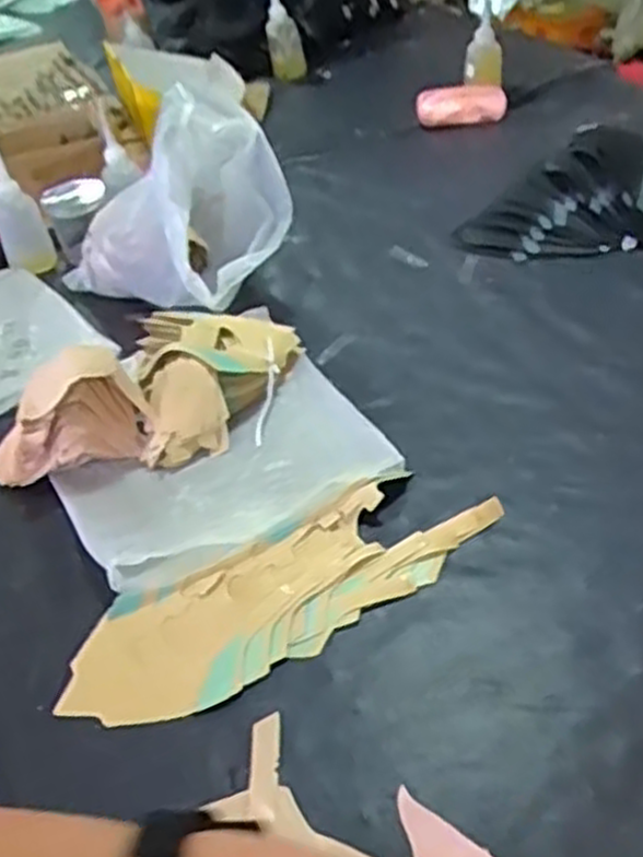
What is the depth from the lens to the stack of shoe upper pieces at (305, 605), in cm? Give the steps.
Edge pixels: (53, 708), (497, 499)
True span across the view ≈ 41.5 cm
Span in the image = √((497 - 53)² + (708 - 499)²) = 491 px
Focal length ≈ 850 px
Distance = focal length × true span / span in the image = 850 × 41.5 / 491 = 71.8 cm
